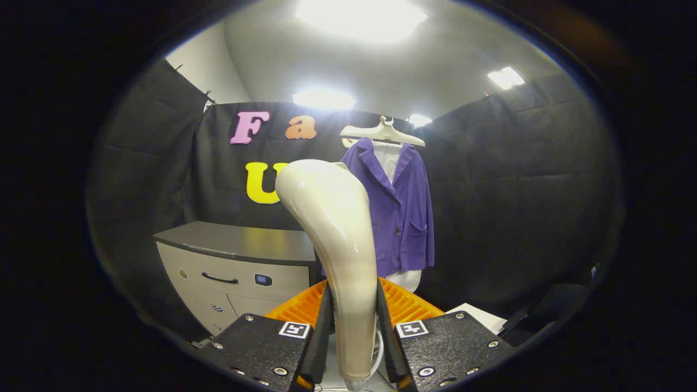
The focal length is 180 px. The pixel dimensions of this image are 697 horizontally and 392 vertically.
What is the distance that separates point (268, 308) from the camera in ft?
1.31

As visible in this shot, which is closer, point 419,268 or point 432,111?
point 419,268

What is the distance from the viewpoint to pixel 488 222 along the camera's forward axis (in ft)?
2.40

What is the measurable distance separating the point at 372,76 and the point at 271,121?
1.92m

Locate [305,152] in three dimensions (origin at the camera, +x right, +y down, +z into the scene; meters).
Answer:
(-0.329, -0.397, 1.150)

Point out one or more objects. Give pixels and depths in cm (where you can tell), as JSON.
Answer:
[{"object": "pale hanger", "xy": [383, 133]}, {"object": "purple jacket", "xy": [400, 207], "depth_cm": 64.8}, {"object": "grey cabinet", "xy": [239, 261], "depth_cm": 37.3}, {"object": "cream garment steamer", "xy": [332, 228]}, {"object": "white shirt", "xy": [387, 158], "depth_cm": 68.3}, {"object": "white sheet", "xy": [479, 317]}]

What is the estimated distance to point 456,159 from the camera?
3.228 feet

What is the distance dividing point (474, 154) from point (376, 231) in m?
0.80

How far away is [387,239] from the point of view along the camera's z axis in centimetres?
63.6

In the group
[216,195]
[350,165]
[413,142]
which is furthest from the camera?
[216,195]

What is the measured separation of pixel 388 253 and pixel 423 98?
315.7cm

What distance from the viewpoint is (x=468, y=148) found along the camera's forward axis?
0.88 meters

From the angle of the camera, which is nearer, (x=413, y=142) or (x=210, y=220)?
(x=413, y=142)

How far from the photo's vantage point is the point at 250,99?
2156 mm

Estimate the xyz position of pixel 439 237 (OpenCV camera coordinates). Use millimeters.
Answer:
(569, 260, 1059)

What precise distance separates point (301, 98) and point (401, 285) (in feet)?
10.70

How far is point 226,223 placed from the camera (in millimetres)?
926

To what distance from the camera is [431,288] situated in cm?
102.6
